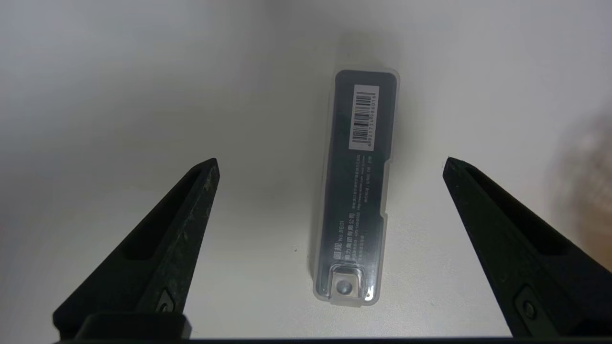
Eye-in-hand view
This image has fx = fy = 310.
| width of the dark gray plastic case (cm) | 3 |
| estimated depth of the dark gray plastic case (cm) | 17 |
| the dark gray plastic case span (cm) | 13 |
